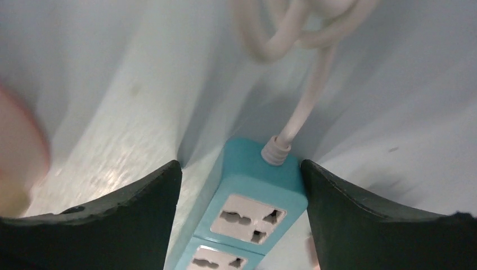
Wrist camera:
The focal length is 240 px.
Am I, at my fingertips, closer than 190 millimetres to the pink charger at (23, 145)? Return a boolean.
true

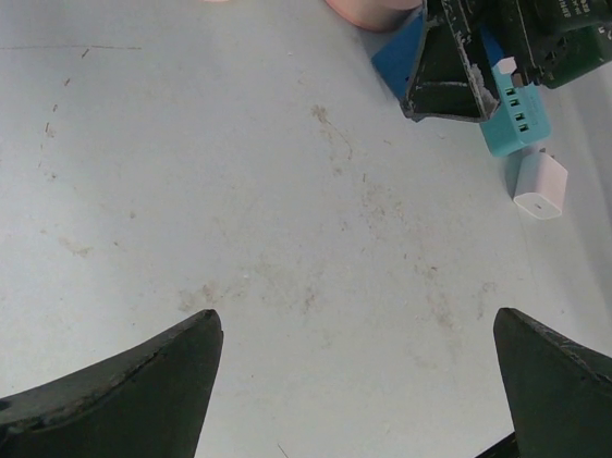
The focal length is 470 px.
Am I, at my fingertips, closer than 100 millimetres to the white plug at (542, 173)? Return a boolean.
false

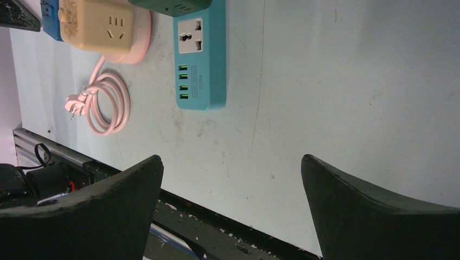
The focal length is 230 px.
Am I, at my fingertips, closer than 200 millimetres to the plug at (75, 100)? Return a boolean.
false

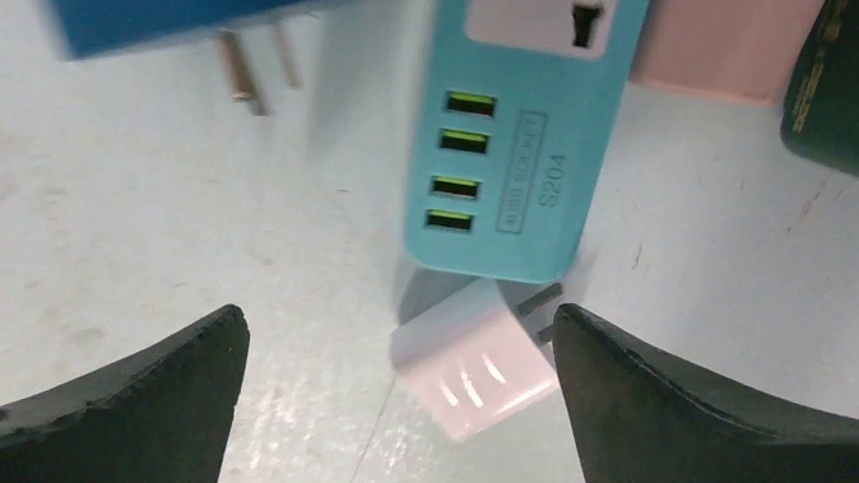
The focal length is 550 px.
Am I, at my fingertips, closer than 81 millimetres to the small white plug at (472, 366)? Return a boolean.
true

